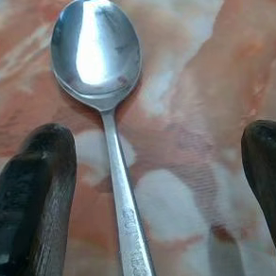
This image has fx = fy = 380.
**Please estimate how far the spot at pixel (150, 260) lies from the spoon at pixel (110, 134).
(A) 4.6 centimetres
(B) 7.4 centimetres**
A

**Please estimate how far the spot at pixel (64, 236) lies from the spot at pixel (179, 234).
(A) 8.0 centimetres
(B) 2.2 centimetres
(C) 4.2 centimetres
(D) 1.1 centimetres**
C

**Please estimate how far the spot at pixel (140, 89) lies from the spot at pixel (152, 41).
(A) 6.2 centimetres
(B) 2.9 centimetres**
B

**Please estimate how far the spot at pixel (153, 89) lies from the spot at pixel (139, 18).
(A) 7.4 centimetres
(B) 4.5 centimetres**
B

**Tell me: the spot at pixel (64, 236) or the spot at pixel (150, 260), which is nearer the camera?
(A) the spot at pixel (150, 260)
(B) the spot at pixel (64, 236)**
B

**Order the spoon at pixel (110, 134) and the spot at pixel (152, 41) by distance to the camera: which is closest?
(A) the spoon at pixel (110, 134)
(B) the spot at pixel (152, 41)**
A

